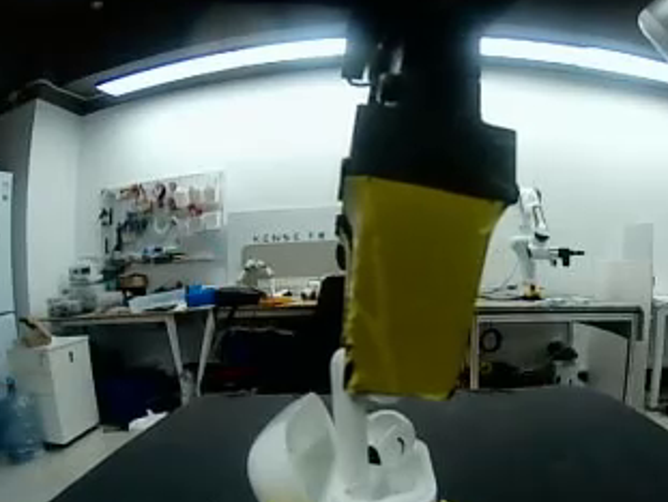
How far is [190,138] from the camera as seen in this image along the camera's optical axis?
134.02 inches

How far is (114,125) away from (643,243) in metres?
4.145

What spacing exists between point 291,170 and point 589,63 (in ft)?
7.399

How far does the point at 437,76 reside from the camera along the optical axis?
0.069 metres

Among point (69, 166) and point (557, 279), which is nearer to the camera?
point (557, 279)

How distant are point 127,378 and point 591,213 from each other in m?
3.375

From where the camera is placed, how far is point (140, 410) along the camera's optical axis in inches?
100.26

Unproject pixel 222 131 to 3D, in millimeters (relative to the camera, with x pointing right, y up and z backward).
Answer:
(-867, 938, -3362)

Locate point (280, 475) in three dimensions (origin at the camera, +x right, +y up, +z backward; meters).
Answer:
(-0.015, -0.054, -0.102)

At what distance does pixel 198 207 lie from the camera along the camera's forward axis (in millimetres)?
3326

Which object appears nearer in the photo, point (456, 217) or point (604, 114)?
point (456, 217)

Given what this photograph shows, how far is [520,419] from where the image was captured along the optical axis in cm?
53.0

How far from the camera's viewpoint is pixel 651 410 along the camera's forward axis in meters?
2.267

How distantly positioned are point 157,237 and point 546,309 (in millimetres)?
2787

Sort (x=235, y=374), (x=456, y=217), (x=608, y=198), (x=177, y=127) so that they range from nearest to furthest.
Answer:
(x=456, y=217), (x=235, y=374), (x=608, y=198), (x=177, y=127)

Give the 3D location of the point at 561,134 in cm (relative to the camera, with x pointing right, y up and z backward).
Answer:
(161.2, 92.4, -295.3)

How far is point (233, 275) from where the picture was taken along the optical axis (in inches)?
128.03

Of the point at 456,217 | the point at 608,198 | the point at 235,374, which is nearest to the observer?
the point at 456,217

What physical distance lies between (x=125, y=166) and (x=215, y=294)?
1.625m

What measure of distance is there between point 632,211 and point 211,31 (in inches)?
130.44

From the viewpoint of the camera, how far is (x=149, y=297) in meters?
2.843

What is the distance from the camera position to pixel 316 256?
3.157 metres
